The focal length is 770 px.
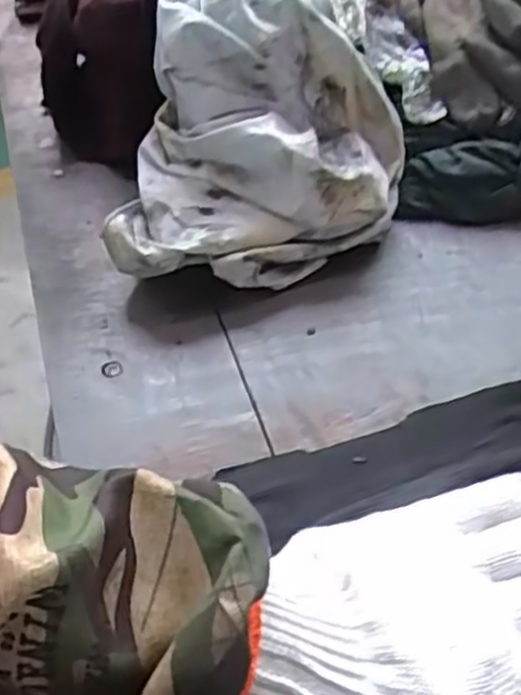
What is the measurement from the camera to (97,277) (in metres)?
0.476

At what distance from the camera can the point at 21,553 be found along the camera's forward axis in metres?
0.221

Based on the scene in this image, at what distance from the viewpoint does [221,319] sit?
1.482 feet

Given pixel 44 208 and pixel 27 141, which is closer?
pixel 44 208

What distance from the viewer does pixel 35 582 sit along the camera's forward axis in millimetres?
217

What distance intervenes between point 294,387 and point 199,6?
25.3cm

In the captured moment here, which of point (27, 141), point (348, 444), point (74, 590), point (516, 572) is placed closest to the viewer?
point (74, 590)

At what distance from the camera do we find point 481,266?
1.584ft

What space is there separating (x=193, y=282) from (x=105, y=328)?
0.064 meters

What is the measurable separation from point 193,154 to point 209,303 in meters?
0.098

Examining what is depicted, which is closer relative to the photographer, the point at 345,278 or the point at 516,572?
the point at 516,572

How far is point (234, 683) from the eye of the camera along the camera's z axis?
228 millimetres

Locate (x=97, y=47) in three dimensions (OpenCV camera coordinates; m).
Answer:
(-0.123, -0.225, 0.576)

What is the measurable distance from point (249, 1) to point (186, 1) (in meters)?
0.040

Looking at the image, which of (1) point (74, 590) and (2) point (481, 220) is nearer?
(1) point (74, 590)

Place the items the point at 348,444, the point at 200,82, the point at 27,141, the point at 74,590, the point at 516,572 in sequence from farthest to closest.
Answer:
the point at 27,141
the point at 200,82
the point at 348,444
the point at 516,572
the point at 74,590

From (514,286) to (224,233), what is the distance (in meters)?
0.176

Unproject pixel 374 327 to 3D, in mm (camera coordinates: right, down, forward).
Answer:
(65, -11, 445)

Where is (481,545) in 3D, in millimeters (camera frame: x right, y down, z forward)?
(91, 82, 320)

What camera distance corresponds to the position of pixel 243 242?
1.483 feet

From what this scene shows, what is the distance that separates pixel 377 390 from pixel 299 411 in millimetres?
43

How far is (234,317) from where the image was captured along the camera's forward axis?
454mm

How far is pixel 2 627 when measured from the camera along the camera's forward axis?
226mm
